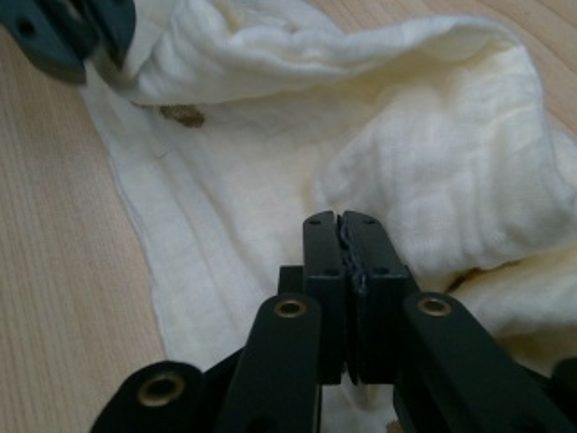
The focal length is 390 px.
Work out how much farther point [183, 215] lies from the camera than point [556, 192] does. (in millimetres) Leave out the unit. 58
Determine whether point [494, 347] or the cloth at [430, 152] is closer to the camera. point [494, 347]
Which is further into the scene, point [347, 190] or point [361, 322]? point [347, 190]
